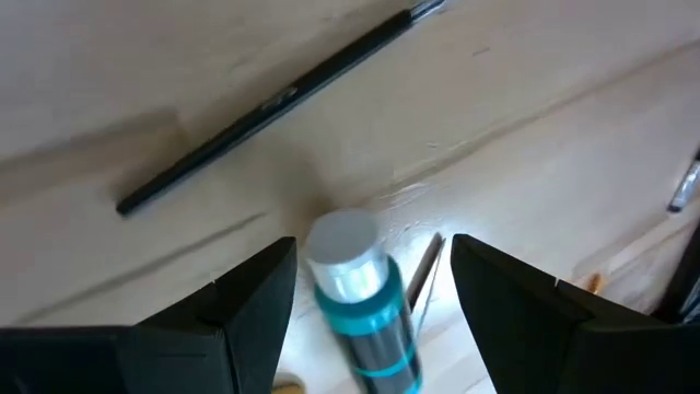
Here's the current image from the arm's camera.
1. State the lateral offset of the teal paint bottle with respect to the gripper tips.
left: 0.3 in
2. In the wrist cam, what up/down offset separates the end effector's pointing axis from the teal paint bottle?
down: 0.6 in
